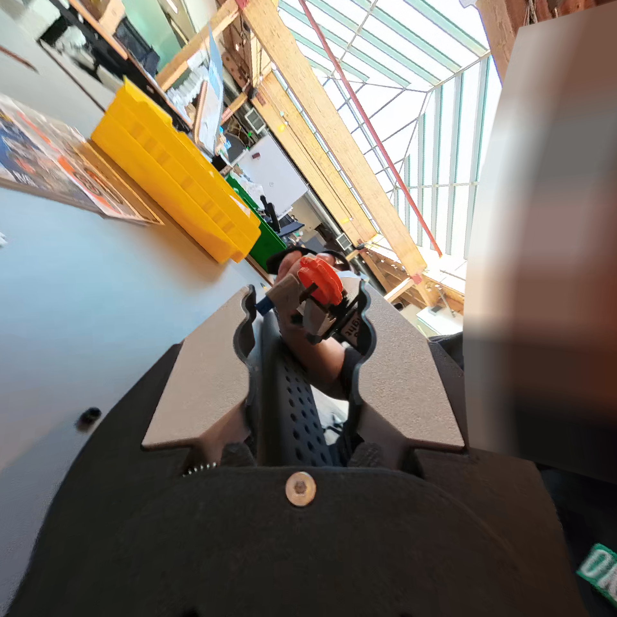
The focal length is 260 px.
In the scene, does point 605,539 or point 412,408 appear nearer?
point 412,408

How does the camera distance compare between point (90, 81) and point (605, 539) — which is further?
point (90, 81)

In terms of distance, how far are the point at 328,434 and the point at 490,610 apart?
1.125 feet

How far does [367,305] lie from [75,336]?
17.6 cm

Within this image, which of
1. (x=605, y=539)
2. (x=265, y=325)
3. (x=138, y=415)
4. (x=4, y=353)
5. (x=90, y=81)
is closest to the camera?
(x=138, y=415)

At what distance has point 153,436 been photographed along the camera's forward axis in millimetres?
63

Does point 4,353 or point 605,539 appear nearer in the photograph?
point 4,353

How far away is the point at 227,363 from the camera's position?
0.273 feet

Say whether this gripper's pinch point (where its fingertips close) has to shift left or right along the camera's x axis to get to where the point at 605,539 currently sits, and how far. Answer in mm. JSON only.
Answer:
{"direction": "right", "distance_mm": 191}

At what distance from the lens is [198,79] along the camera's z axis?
4627 millimetres

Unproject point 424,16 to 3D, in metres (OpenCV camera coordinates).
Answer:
(1.919, -4.855, 4.300)

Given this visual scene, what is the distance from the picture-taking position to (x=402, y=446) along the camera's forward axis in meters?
0.06

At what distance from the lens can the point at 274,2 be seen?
4.97 meters

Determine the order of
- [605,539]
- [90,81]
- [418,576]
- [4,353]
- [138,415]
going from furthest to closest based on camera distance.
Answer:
[90,81] → [605,539] → [4,353] → [138,415] → [418,576]

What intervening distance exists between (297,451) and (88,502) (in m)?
0.21

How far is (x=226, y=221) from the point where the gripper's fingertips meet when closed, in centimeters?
37.2

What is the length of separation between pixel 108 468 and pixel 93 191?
13.53 inches

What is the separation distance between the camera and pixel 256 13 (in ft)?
16.07

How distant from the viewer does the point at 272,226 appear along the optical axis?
111.8 cm

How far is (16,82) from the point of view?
32.0 cm

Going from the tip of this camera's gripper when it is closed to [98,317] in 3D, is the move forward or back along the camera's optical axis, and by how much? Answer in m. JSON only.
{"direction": "forward", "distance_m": 0.030}

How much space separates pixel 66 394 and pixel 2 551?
0.06m

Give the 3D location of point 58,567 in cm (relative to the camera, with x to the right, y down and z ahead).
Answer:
(-4.3, 4.4, 4.4)

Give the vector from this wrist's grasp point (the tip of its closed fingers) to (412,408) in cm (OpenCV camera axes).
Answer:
(2.8, 4.1, -8.4)

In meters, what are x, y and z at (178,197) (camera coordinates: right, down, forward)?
(-0.220, -0.189, 0.438)

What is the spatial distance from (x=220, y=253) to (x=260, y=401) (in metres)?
0.31

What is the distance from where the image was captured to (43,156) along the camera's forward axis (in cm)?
25.6
